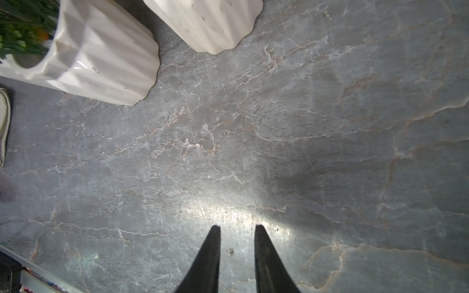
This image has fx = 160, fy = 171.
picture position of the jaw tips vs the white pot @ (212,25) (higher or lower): Lower.
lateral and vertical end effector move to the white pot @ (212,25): 2 cm left, then 11 cm up.
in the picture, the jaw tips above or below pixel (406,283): Above.
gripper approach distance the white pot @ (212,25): 9 cm.
